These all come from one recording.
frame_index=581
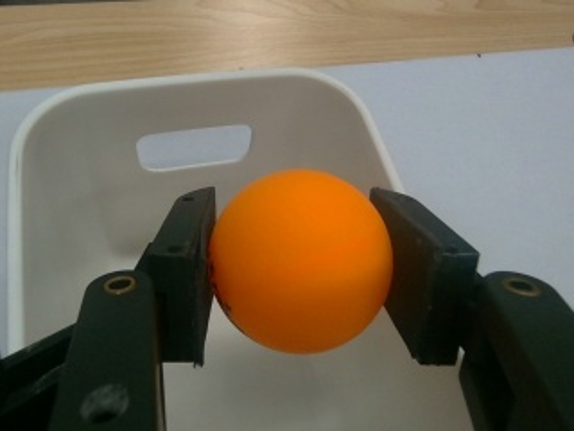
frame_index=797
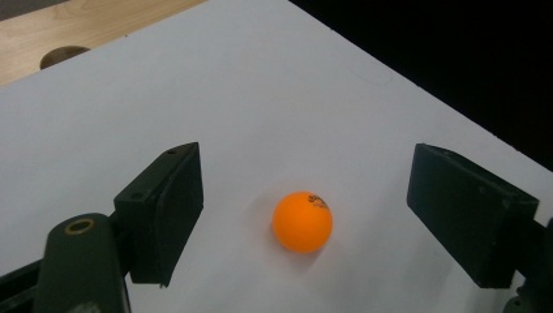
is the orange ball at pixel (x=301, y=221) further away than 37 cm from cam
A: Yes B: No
B

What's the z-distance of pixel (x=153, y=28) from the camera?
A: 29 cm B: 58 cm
A

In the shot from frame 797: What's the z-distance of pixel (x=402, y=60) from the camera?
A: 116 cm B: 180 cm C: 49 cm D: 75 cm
C

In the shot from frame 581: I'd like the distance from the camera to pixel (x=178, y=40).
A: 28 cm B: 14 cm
A

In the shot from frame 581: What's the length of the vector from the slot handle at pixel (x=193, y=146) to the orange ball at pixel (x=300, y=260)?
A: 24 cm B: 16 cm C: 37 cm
B

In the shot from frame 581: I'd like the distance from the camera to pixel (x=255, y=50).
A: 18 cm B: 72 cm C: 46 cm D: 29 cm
D

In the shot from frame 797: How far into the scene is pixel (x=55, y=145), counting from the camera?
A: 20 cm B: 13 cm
A

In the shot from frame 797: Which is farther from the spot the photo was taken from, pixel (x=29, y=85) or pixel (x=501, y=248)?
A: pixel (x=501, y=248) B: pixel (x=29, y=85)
B

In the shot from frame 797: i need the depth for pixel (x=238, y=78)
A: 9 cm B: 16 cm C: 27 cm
C

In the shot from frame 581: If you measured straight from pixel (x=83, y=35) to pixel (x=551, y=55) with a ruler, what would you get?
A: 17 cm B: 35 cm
B

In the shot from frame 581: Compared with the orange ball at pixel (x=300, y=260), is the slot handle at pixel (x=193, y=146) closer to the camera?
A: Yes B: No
B

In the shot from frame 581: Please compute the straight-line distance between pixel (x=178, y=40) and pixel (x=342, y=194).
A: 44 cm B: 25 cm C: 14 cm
B

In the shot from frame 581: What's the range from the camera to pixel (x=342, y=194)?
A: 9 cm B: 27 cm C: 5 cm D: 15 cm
A

